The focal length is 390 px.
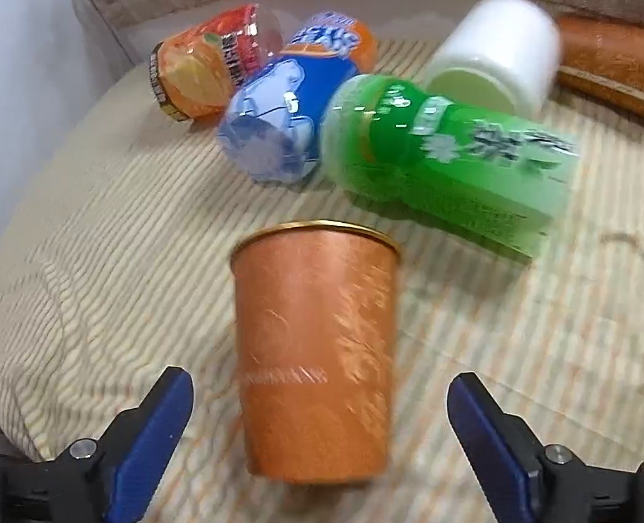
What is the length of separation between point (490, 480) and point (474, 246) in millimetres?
129

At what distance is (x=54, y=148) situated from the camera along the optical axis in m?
0.432

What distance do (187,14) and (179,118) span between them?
0.195m

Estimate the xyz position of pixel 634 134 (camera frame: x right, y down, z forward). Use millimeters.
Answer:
(218, -89, 190)

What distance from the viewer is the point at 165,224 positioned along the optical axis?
25.2 centimetres

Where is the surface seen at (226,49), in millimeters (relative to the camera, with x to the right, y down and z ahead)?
(-67, -150, 236)

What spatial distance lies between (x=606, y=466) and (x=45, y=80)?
659 millimetres

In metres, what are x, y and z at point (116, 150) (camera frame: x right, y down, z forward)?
(-0.201, -0.109, 0.327)

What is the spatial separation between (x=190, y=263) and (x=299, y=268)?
0.423 ft

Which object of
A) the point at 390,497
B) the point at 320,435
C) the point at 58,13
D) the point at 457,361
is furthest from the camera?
the point at 58,13

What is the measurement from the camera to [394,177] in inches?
6.72

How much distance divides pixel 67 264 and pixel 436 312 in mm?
276

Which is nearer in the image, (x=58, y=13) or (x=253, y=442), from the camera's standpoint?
(x=253, y=442)

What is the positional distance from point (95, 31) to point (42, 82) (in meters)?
0.110

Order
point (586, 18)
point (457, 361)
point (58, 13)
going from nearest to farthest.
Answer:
point (457, 361) < point (586, 18) < point (58, 13)

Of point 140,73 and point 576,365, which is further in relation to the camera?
point 140,73

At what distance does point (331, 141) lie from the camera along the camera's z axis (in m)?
0.177

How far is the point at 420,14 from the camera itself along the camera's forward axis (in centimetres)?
26.6

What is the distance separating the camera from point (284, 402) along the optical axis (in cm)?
11.3

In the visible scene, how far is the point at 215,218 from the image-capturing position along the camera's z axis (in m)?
0.241

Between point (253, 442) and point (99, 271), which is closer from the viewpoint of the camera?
point (253, 442)

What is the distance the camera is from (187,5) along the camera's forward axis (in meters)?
0.352

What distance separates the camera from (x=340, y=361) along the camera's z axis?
0.116m
